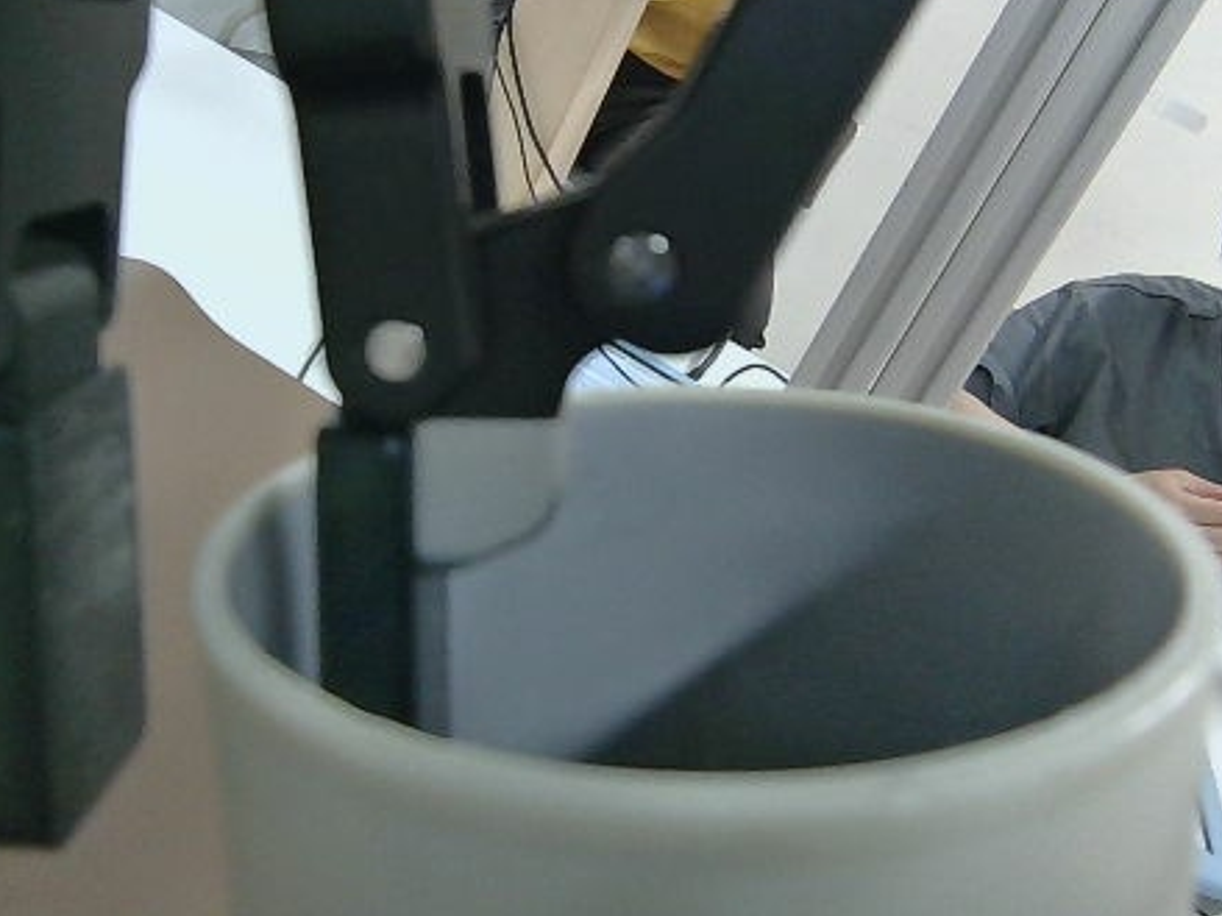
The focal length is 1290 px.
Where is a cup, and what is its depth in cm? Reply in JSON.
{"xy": [808, 666], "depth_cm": 14.4}
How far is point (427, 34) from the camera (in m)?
0.10
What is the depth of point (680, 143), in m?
0.10
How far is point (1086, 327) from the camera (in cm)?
129.4
